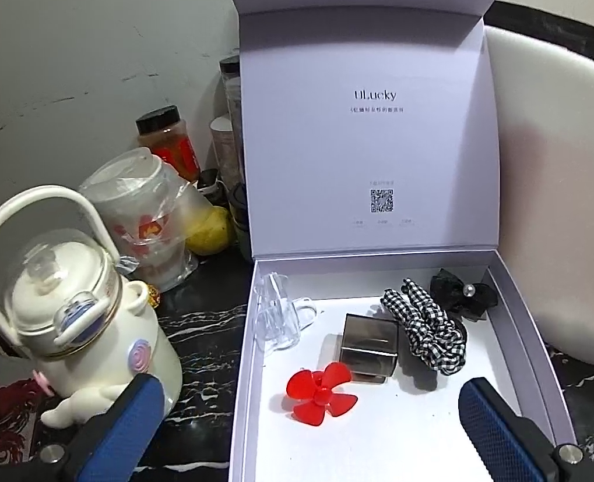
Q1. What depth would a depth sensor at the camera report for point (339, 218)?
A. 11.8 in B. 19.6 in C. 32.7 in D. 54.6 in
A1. A.

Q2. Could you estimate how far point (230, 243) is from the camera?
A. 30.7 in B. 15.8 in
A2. B.

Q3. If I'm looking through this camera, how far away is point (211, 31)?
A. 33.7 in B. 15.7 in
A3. B.

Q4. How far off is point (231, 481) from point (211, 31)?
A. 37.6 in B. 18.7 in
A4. B.

